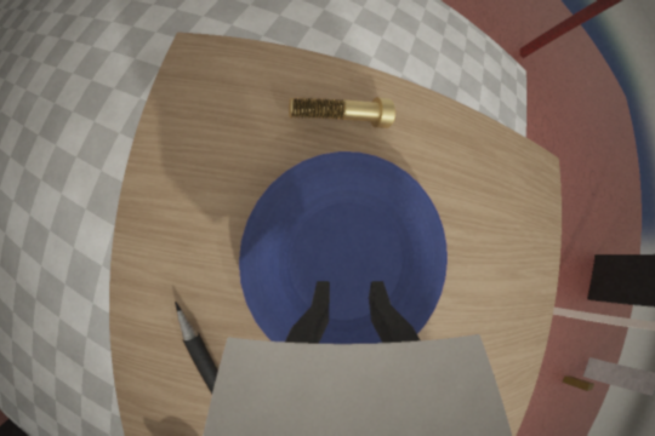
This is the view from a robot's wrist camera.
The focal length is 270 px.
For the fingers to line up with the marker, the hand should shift 3.9 inches to the left.
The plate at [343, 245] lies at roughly 7.7 inches from the camera.
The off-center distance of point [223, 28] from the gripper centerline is 4.1 inches to the left.
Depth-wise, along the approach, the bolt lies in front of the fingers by 4.0 inches.
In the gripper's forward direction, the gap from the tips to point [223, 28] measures 5.8 inches.
